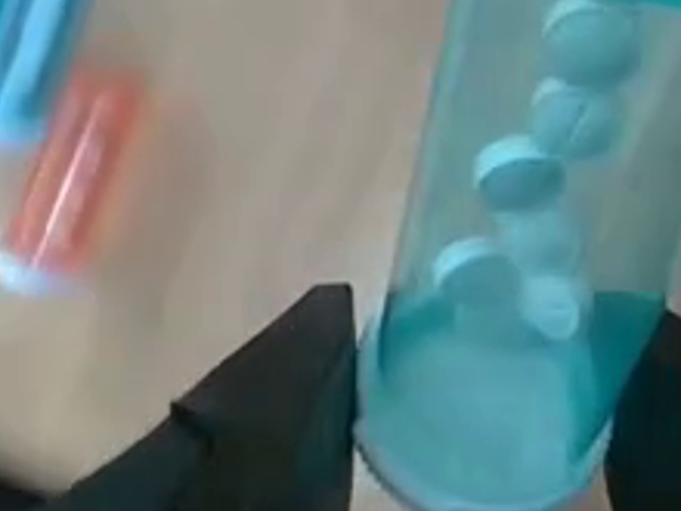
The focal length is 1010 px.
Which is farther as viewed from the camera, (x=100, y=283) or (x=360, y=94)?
(x=100, y=283)

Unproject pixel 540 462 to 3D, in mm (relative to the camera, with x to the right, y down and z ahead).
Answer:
(18, 18, 91)

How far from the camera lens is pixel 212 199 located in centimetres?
30.4

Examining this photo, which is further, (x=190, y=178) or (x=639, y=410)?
(x=190, y=178)

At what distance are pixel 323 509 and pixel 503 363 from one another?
0.065 feet

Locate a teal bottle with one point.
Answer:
(595,156)

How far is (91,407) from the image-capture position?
1.130 ft

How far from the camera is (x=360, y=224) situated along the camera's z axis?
0.299 meters

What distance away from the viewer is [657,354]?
87 millimetres

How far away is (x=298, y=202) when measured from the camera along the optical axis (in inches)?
11.82

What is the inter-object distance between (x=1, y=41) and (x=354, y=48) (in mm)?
103

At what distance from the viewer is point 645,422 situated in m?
0.088

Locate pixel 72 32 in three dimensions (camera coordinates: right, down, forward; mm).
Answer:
(-77, -65, 290)

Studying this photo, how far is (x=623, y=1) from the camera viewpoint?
0.222ft

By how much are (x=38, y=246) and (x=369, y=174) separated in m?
0.109

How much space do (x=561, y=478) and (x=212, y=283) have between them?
232 millimetres

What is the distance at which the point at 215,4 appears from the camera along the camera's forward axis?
0.279 meters

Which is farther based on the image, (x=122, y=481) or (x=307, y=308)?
(x=307, y=308)
